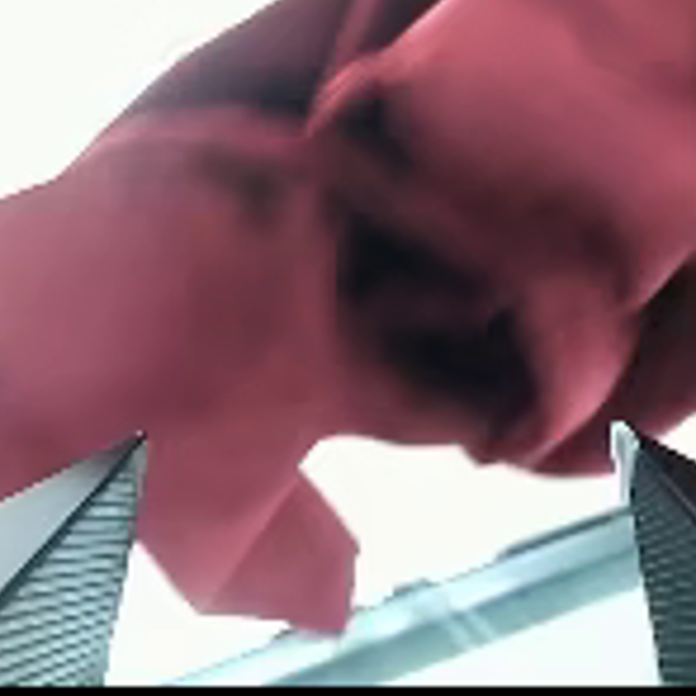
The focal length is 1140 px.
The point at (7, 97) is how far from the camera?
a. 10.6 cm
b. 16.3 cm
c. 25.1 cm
c
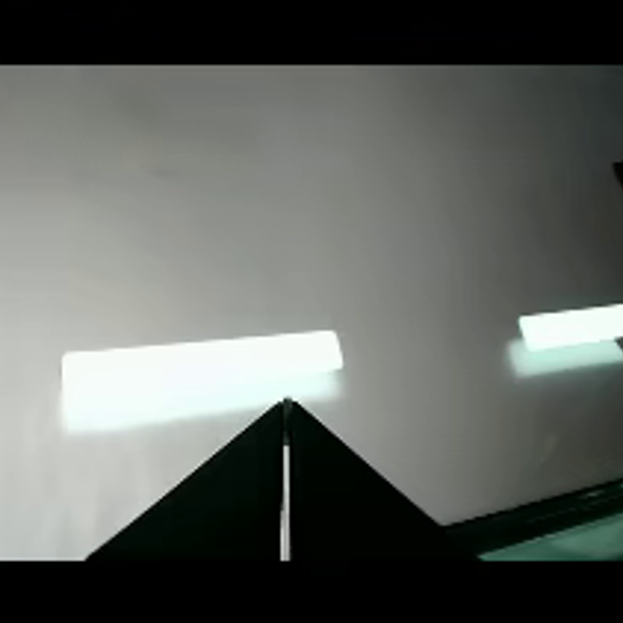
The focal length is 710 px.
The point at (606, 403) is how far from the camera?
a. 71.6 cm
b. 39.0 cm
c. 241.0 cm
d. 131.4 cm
a
